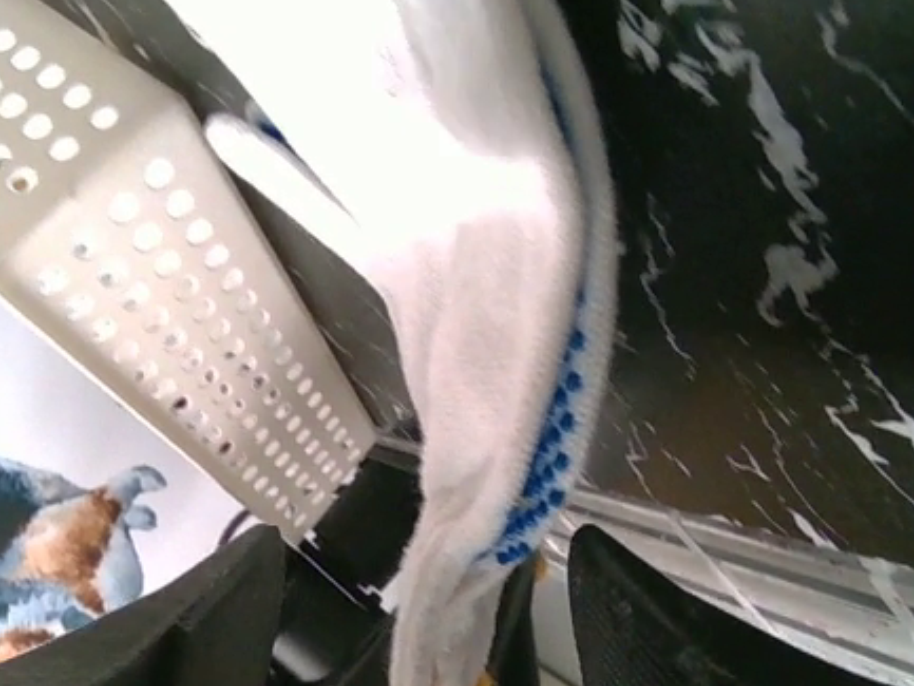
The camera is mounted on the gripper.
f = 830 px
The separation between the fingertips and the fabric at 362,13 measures 0.09 m.
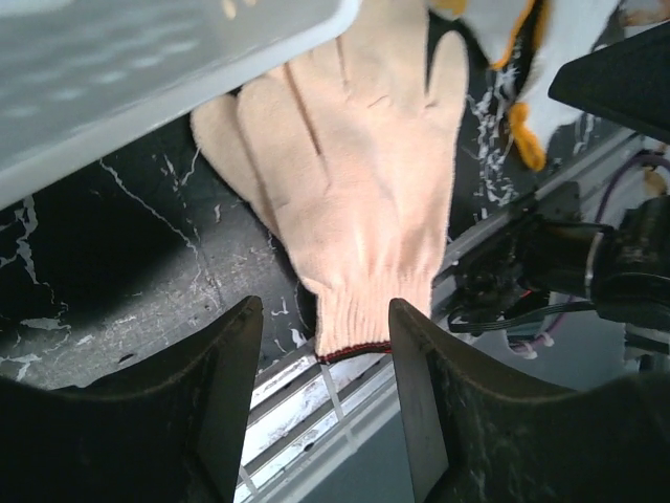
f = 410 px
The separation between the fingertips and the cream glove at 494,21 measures 0.25 m.
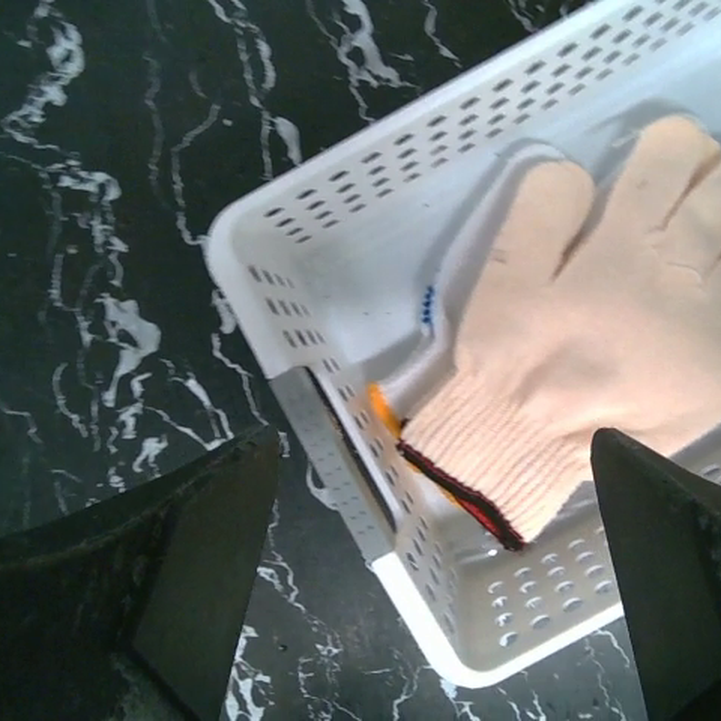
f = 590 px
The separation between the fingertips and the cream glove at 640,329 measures 0.15 m.
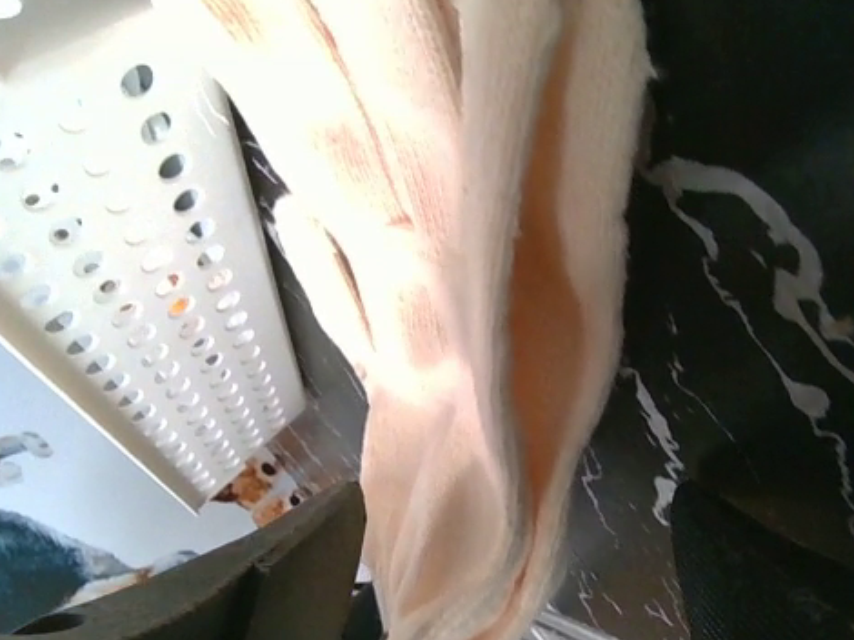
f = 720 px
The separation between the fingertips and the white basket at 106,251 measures 0.14 m.
